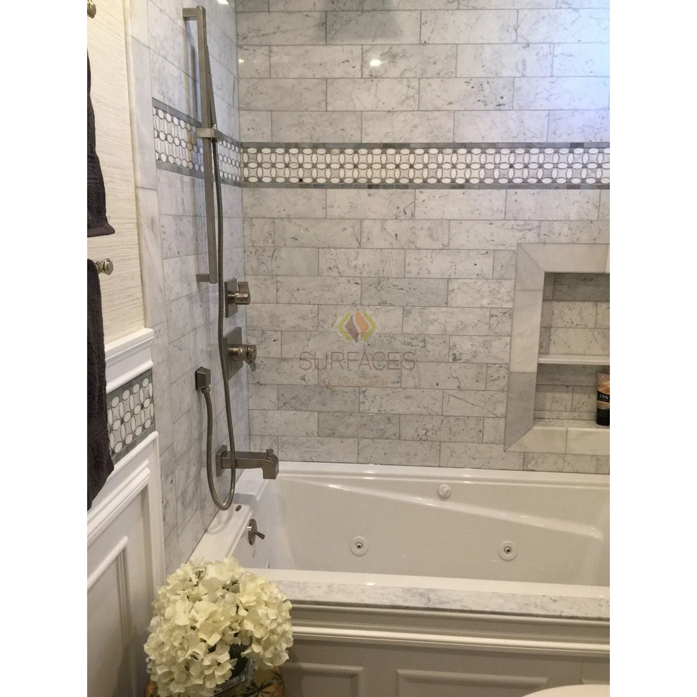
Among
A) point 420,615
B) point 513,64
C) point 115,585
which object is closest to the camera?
point 115,585

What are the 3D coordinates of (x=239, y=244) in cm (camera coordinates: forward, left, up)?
(248, 46, 44)

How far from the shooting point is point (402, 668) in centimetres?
178

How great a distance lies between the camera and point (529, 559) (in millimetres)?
2504

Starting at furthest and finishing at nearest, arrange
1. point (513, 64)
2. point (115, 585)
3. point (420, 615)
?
point (513, 64), point (420, 615), point (115, 585)

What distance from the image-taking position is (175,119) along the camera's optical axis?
1.70 metres

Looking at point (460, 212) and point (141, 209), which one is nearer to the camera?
point (141, 209)

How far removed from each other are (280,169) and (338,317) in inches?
26.4

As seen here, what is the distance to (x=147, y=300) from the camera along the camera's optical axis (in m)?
1.45

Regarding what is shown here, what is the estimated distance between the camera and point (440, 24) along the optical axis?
2312 mm

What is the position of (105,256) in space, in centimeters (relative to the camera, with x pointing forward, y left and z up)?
(124, 51, 19)

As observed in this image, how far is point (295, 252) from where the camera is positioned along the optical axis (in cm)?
254

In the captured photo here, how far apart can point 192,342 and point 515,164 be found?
1476mm

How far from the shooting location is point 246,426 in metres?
2.69

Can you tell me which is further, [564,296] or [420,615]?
[564,296]

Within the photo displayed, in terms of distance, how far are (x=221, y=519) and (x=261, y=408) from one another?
674 mm

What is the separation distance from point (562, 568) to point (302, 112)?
2.18m

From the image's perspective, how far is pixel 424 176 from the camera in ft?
7.97

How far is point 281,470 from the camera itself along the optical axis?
2658 millimetres

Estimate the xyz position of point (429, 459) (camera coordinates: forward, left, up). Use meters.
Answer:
(2.68, -0.37, -0.50)

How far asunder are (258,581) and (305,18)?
212 cm

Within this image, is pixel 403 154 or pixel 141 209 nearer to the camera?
pixel 141 209

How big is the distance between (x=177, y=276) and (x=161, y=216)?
19cm
